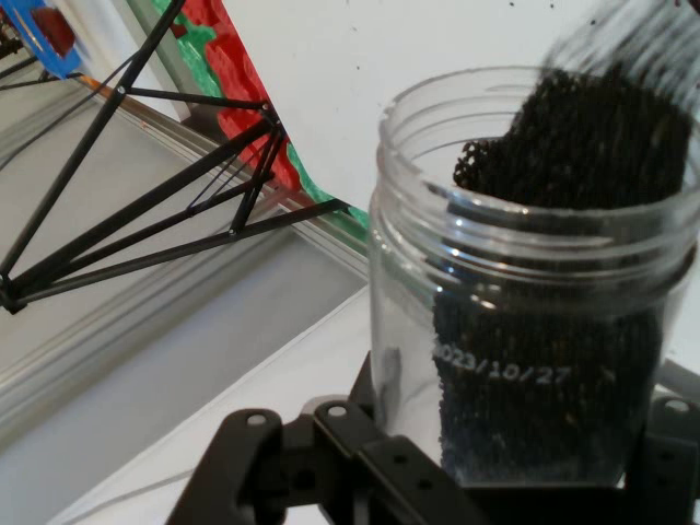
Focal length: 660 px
Compute the depth of the surface at (306,176) in camera coordinates.
Answer: 1.030 m
I'm wondering how far the surface at (680,345) is from the surface at (306,176).
Answer: 0.686 m
What depth would a depth sensor at the camera report for the surface at (135,327)?
Answer: 1.083 m
Do you think the surface at (143,198) or the surface at (242,161) is closer to the camera?
Answer: the surface at (143,198)
How far away does the surface at (324,170) sit from the point where this was shot?
Answer: 0.787 m
